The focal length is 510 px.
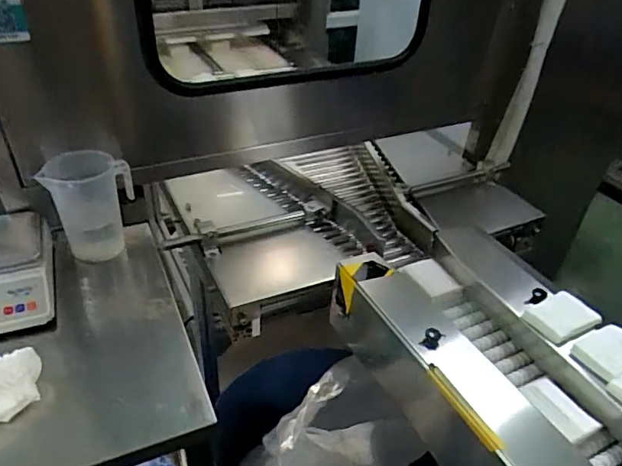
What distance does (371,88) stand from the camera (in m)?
1.12

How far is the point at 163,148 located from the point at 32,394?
0.65 m

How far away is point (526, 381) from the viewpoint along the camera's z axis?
801mm

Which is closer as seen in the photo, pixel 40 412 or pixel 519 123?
pixel 40 412

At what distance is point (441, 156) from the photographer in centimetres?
136.6

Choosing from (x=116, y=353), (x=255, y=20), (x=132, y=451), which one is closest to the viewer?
(x=132, y=451)

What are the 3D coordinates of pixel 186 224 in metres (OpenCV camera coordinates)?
(-0.273, -0.017, 1.109)

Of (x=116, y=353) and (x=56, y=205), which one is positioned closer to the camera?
(x=116, y=353)

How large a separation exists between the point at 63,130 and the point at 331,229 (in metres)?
0.78

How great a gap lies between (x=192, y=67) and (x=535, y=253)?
1390 mm

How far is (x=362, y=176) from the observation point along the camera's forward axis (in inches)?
49.83

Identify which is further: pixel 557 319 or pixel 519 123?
pixel 519 123

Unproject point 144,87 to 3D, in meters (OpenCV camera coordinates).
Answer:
(-0.330, -0.288, 1.019)

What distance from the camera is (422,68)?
111.1 centimetres

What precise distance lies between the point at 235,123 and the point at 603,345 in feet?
2.40

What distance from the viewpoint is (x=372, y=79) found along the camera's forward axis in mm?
1086

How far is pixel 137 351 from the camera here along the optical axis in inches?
30.97

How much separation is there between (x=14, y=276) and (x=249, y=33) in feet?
4.55

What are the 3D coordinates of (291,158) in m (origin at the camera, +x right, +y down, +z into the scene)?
(-0.048, -0.182, 1.263)

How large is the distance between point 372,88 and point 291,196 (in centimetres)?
29.6

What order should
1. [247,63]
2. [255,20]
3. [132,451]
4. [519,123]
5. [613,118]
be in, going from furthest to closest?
1. [247,63]
2. [255,20]
3. [613,118]
4. [519,123]
5. [132,451]

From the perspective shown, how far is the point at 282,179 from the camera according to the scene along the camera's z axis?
1.21 meters

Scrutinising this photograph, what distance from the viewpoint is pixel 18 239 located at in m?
0.91
